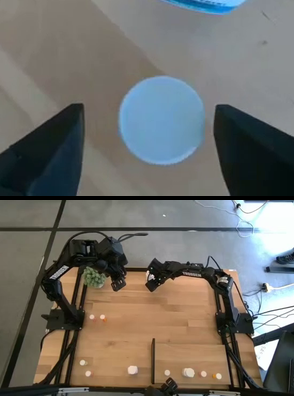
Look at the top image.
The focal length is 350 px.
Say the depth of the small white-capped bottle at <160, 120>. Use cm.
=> 9.5 cm
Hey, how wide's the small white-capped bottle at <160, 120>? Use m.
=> 0.024 m
